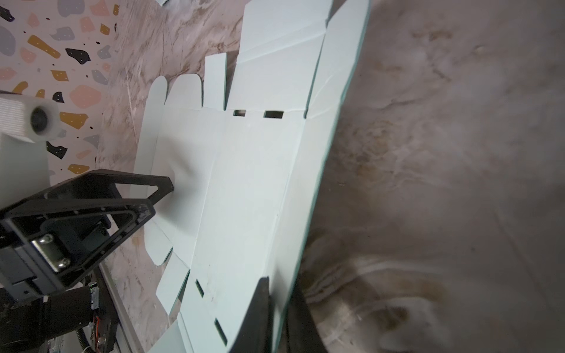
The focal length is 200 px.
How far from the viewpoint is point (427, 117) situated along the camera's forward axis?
0.089 metres

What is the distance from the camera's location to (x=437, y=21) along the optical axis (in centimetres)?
8.9

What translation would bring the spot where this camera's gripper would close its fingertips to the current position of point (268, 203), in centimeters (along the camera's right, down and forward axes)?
(-0.5, -3.2, 3.6)

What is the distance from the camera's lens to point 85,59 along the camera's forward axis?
20.33 inches

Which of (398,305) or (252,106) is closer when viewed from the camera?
(398,305)

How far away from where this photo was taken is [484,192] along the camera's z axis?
76mm

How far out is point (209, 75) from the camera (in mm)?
195

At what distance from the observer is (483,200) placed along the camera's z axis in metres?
0.076

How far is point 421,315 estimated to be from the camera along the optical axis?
0.084m

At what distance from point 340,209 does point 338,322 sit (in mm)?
55

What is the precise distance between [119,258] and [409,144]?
1.415ft

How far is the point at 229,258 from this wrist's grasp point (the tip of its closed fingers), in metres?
0.066

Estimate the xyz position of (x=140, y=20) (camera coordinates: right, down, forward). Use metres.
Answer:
(-0.260, -0.272, 0.375)

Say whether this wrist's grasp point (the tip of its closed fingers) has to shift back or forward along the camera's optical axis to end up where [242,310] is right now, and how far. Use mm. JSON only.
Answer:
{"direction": "forward", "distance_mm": 41}

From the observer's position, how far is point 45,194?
0.159 metres

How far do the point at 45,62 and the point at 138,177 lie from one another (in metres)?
0.542

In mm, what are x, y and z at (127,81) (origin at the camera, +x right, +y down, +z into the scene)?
(-299, -173, 394)

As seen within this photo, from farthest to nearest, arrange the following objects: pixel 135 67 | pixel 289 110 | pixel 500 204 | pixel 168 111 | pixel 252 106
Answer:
pixel 135 67 > pixel 168 111 > pixel 252 106 > pixel 289 110 > pixel 500 204

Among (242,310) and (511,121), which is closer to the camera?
(511,121)

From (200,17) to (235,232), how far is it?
0.760 feet

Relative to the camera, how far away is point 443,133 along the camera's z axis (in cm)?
8.5

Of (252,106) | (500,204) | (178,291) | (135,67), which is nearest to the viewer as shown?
(500,204)

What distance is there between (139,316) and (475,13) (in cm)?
39.9

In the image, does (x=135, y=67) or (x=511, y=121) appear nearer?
(x=511, y=121)

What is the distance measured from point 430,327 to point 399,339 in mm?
14

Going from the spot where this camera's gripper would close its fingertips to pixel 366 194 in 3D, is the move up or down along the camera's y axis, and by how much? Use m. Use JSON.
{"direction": "up", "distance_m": 0.041}

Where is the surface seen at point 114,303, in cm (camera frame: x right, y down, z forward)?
(-27.3, 20.2, 33.0)
